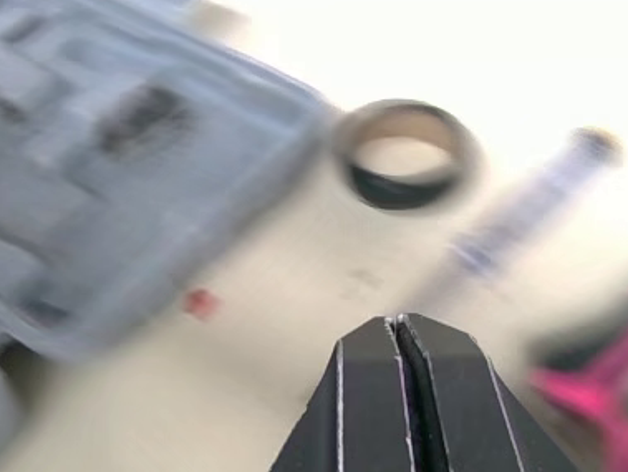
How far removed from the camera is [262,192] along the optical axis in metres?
0.217

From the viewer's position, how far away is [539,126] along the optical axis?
239 millimetres

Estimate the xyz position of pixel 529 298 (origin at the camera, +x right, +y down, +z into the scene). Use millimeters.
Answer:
(64, 19, 190)

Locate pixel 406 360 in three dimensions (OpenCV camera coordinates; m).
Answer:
(0.011, 0.015, 0.080)

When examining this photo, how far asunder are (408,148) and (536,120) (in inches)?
1.96

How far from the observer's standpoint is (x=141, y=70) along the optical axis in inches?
10.66

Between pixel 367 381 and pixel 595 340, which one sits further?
pixel 595 340

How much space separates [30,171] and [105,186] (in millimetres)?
30

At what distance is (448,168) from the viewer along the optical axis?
8.94 inches

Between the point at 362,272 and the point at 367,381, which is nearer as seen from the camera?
the point at 367,381

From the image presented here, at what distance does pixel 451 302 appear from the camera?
193mm

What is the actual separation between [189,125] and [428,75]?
95 millimetres

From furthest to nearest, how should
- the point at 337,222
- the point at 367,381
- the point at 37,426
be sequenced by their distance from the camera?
the point at 337,222 → the point at 37,426 → the point at 367,381

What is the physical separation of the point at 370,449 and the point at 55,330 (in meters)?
0.139

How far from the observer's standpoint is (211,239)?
20.5 centimetres

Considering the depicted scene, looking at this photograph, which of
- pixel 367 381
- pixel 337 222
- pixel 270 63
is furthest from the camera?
pixel 270 63

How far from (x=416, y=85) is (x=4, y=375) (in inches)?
7.00

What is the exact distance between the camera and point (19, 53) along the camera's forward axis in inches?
11.33

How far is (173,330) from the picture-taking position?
0.195 m

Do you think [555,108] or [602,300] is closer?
[602,300]

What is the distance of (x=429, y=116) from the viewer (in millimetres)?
233

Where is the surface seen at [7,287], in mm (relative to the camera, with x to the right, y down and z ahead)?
(-93, 16, 199)

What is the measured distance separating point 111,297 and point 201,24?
0.149 meters
